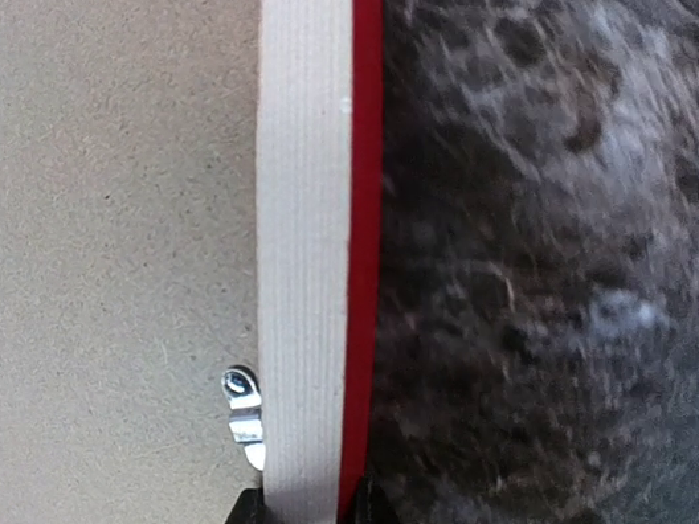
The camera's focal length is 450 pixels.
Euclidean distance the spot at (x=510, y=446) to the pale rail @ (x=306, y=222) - 0.062 m.
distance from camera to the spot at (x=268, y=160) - 0.067 m.
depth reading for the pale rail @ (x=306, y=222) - 0.068 m.
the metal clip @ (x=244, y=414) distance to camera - 0.092 m.
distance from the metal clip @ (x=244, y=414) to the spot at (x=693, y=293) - 0.095 m.
